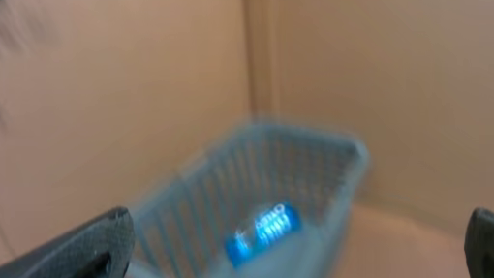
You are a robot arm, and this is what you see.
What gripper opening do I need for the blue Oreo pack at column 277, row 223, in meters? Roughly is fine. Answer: It measures about 0.07 m.
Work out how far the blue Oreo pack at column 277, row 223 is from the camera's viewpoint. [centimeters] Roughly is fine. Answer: Estimated at 74 cm.
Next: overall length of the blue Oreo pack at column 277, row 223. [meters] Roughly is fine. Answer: I'd guess 0.19 m.
